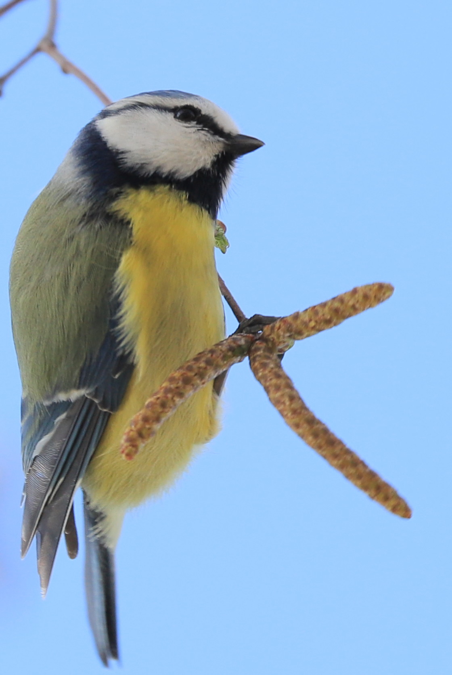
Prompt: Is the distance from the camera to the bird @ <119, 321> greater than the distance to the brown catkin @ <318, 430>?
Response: yes

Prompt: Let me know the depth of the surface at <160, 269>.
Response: about 246 millimetres

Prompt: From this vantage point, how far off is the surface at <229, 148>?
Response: about 262 millimetres

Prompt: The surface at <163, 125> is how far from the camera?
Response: about 262 millimetres

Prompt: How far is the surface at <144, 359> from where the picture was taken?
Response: about 248 millimetres

